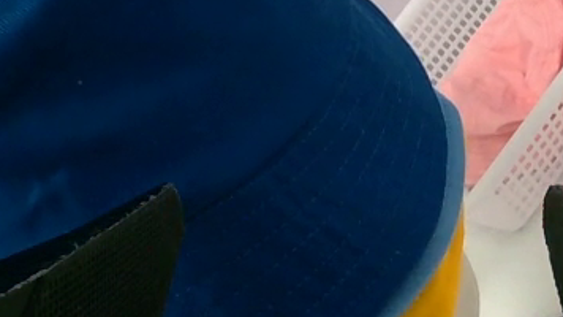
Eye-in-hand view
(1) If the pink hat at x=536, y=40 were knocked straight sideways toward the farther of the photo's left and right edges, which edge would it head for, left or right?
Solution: left
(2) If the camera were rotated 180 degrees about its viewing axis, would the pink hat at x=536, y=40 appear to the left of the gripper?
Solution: yes
